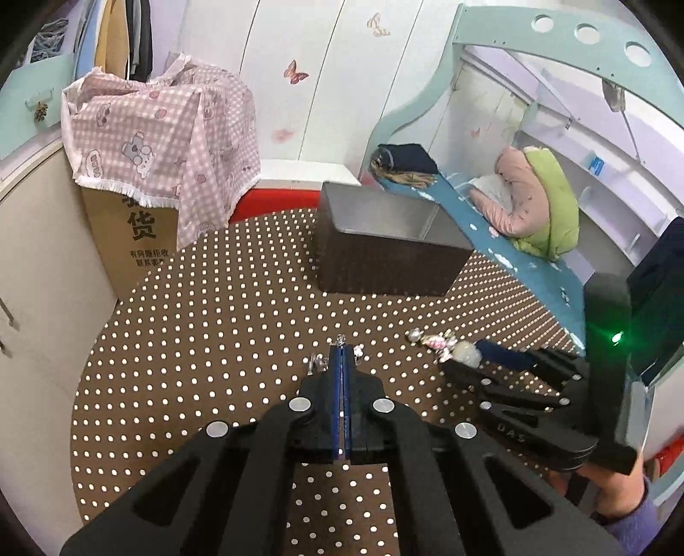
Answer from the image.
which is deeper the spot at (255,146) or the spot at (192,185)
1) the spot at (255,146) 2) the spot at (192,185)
1) the spot at (255,146)
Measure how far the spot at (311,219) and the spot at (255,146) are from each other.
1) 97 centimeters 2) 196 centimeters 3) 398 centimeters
1) 97 centimeters
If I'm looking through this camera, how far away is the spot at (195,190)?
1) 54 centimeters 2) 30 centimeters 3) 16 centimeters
1) 54 centimeters
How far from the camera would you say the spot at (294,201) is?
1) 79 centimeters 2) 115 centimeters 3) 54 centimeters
2) 115 centimeters
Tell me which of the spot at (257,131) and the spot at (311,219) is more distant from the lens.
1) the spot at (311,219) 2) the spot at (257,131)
2) the spot at (257,131)
